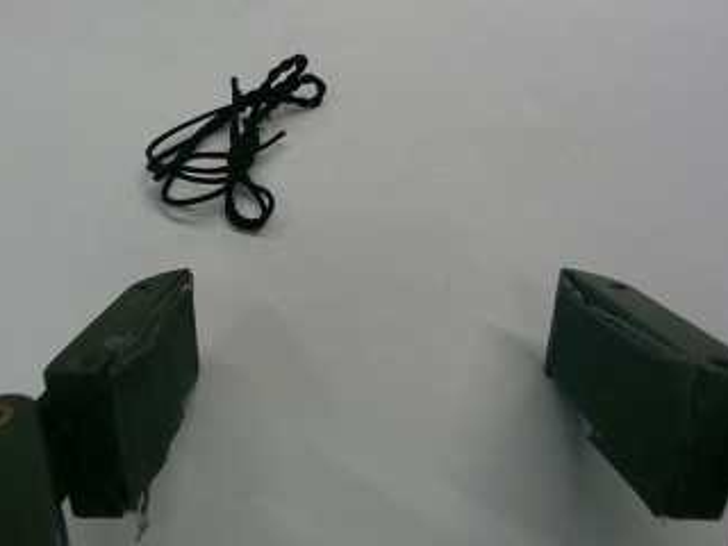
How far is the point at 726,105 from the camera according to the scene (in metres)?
0.180

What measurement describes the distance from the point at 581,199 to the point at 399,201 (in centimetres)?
5.3

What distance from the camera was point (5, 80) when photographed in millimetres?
167

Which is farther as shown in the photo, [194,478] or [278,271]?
[278,271]

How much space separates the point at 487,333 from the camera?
11.8cm

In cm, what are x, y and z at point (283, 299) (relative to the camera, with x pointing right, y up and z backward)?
(-2.0, -0.6, -11.9)

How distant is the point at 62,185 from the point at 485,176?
12.5cm

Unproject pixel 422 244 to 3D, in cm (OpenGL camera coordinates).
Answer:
(1.5, 0.8, -13.3)

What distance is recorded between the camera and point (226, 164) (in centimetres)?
14.7

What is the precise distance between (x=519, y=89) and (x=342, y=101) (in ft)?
0.209

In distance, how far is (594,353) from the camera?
8.3 cm

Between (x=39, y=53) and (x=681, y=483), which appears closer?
(x=681, y=483)

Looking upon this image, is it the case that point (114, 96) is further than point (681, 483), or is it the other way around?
point (114, 96)

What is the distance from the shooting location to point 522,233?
0.137 metres

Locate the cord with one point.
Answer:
[244, 123]

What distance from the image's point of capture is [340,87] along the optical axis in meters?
0.175

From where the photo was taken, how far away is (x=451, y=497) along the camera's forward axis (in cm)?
9.5

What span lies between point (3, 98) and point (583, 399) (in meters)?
0.195
